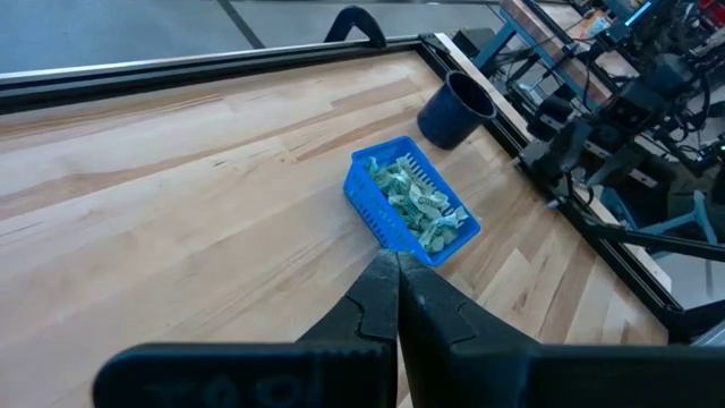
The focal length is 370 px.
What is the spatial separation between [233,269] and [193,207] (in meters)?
0.069

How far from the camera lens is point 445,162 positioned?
62.2 cm

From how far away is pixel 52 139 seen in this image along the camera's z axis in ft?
1.010

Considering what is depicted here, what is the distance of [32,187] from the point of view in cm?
28.3

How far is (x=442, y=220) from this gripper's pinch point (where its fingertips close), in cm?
33.5

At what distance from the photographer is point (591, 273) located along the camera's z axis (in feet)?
2.221

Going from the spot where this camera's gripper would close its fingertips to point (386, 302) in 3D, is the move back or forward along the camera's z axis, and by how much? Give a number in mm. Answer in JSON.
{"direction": "back", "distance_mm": 35}

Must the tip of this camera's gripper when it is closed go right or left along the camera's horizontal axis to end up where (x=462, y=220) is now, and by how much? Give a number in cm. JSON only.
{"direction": "right", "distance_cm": 10.9}

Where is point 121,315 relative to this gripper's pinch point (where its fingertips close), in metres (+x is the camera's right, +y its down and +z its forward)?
(-0.190, 0.061, 0.158)

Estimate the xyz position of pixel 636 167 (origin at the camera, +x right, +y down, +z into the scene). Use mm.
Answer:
(365, -54, 490)

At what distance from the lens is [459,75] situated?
0.604 m

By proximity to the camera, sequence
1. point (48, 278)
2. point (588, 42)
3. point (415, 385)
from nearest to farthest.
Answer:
point (415, 385) → point (48, 278) → point (588, 42)

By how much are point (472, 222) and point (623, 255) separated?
54.2 cm

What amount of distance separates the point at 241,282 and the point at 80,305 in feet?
0.374

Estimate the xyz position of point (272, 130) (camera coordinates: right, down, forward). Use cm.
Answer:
(-11.0, -9.1, 43.5)

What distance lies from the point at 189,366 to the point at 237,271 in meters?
0.310

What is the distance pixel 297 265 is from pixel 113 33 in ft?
5.534

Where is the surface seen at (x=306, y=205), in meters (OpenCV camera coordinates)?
(-0.064, -0.002, 0.402)

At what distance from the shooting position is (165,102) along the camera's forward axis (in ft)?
1.257

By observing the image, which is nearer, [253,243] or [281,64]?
[253,243]

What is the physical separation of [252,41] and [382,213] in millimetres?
1834

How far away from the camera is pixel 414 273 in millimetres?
90

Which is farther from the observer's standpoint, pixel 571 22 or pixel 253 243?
pixel 571 22

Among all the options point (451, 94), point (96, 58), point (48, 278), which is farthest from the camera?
point (96, 58)

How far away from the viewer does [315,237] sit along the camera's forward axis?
0.386 m

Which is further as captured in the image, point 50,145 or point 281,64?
point 281,64

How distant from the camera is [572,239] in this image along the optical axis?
2.319ft
